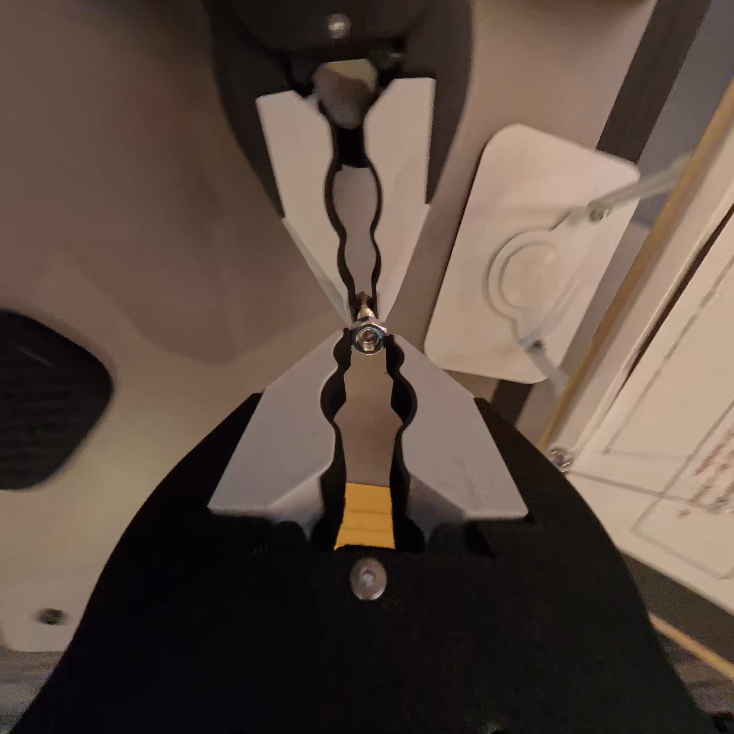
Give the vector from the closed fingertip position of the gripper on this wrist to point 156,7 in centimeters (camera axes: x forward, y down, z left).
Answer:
(5.6, -22.9, 14.3)

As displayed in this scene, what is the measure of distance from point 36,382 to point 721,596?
50.3 cm

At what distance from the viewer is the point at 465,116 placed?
0.257m

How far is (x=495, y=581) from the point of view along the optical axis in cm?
4.9

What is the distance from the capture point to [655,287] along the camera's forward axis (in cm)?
14.1

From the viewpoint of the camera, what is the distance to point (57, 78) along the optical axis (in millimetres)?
216

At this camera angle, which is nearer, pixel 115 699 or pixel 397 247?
pixel 115 699

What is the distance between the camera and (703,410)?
0.492ft

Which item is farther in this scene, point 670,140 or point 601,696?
point 670,140

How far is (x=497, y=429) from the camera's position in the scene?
0.274 feet

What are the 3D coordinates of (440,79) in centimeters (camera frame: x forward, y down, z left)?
(11.1, -10.4, -2.6)

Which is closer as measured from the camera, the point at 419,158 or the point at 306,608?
the point at 306,608

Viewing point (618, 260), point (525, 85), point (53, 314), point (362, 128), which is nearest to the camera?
point (362, 128)

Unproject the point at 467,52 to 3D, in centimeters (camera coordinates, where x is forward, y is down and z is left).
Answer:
(10.7, -11.0, -3.5)

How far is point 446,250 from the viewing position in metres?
0.297

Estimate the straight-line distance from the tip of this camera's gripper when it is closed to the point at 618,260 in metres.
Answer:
0.328

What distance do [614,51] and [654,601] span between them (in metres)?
0.401

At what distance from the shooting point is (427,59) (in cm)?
10.8

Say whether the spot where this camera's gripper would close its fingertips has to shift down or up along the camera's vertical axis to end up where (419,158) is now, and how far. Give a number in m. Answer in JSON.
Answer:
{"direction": "up", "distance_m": 0.069}

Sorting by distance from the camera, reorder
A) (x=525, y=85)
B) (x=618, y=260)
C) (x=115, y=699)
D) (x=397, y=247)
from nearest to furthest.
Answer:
(x=115, y=699) → (x=397, y=247) → (x=525, y=85) → (x=618, y=260)

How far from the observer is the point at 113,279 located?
0.884 feet

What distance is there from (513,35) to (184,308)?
35.3 centimetres

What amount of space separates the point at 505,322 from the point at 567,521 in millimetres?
299

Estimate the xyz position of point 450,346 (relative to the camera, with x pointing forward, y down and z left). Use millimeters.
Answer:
(333, -22, -91)

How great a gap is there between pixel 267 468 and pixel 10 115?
34.1 centimetres

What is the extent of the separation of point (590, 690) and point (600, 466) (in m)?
0.172

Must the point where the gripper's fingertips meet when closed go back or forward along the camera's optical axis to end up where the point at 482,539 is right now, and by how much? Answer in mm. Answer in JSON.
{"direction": "back", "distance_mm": 93}
